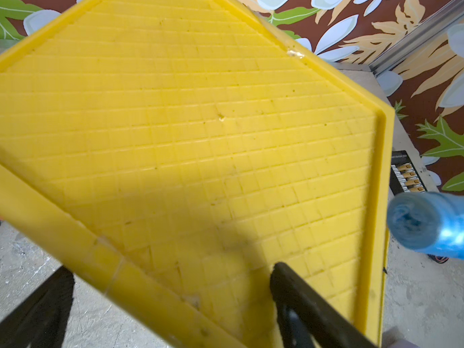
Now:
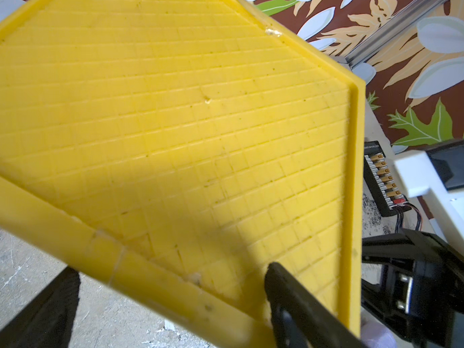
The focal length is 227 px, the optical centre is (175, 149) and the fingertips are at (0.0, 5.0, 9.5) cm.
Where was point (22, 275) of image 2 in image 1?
[50, 266]
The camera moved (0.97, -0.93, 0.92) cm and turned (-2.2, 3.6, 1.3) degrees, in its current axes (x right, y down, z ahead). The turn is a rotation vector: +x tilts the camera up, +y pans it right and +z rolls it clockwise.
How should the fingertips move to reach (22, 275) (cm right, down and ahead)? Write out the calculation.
Same point in image 1: (50, 266)
Lens distortion: small
Corrected for the turn = (50, 266) rotated by (2.2, -3.6, -1.3) degrees = (36, 262)
Shift in x = 36 − 22 = 14 px
Pixels from centre = 36 − 175 = -139 px
Depth = (focal length × move right − pixels from centre × move ahead) ÷ shift = (227 × 0.97 − (-139) × 0.92) ÷ 14 = (220.19 − (-127.88)) ÷ 14 = 348.07 ÷ 14 = 24.9 cm
Right of the camera ≈ -16.8 cm
Down from the camera ≈ 13.1 cm
From the fingertips = (right, down, depth) − fingertips = (-16.8, 13.1, 24.9) − (0.0, 5.0, 9.5) = (-16.8, 8.1, 15.4) cm
Between the fingers? no
